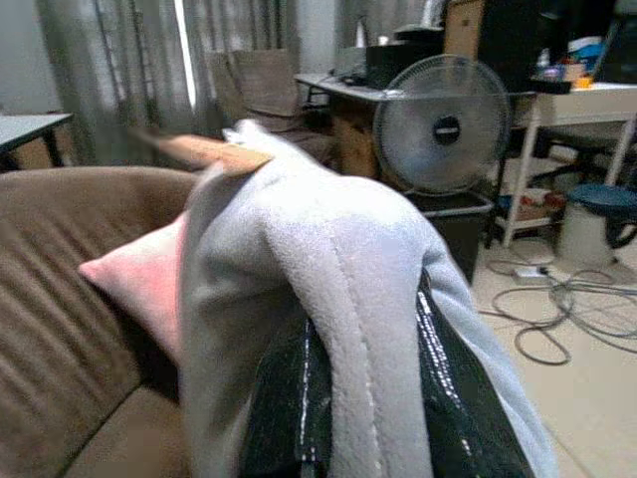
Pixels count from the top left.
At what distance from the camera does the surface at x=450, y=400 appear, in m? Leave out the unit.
0.059
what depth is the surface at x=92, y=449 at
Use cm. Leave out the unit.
58.3
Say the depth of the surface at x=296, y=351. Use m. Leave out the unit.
0.065
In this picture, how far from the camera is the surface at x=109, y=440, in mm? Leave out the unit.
593
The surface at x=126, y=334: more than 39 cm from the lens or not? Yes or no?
yes
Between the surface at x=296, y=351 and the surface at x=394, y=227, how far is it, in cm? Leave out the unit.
2.8
